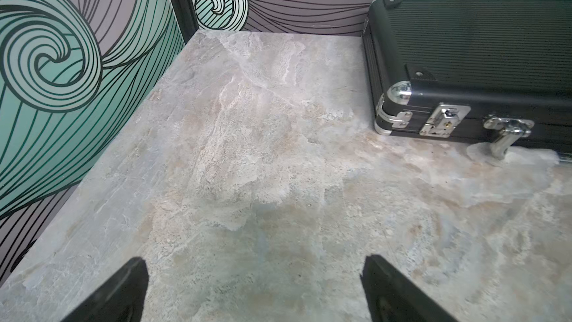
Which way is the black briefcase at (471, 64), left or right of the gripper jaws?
From what I can see, right.
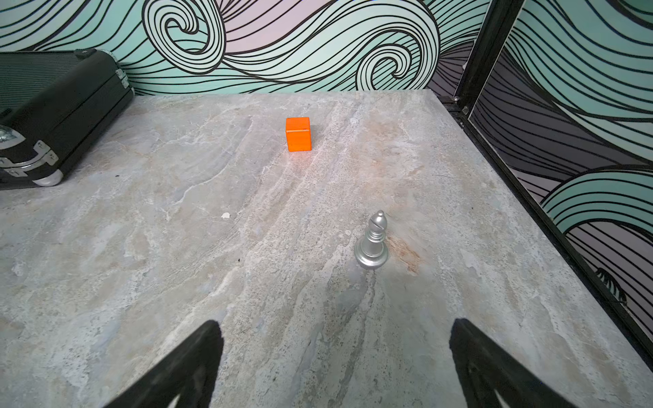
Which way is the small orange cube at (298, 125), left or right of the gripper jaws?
From what I can see, left.
